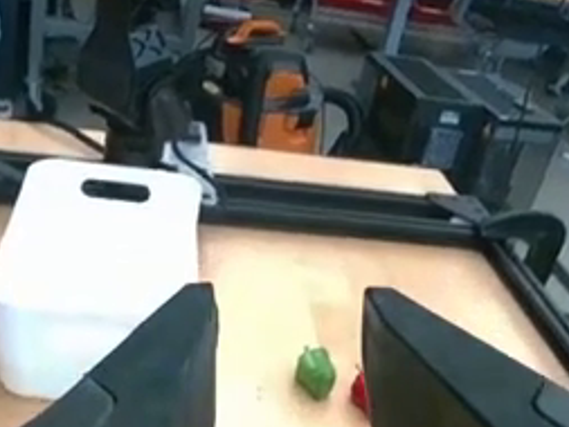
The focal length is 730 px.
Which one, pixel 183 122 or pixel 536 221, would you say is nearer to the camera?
pixel 183 122

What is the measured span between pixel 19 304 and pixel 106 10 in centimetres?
27.4

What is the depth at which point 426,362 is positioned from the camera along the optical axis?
0.082 meters

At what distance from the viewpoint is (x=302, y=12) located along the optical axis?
4655mm

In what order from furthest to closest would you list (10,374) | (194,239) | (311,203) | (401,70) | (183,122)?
1. (401,70)
2. (311,203)
3. (183,122)
4. (194,239)
5. (10,374)

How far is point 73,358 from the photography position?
1.464ft

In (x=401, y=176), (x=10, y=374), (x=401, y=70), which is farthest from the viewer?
(x=401, y=70)

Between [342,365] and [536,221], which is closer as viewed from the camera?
[342,365]

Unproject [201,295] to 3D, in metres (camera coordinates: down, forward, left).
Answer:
(0.011, 0.102, 0.012)

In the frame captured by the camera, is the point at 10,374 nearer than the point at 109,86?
Yes

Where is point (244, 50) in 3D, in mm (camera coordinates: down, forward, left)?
(-505, 2235, 130)

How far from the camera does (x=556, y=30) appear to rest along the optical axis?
13.607ft

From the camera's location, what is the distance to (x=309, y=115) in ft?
7.797

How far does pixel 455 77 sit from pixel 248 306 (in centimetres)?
223.7

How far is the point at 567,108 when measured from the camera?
4309mm

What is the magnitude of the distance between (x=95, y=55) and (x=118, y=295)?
0.248 m

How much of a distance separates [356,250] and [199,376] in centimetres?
65.2

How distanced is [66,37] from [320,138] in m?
1.241

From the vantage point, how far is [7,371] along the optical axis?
45.1 cm

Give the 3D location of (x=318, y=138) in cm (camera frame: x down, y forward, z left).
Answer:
(-25.2, 244.1, -10.6)

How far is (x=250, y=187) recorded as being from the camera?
0.753m

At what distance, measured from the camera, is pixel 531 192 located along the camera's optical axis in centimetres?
258.4

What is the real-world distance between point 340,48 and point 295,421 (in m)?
4.066
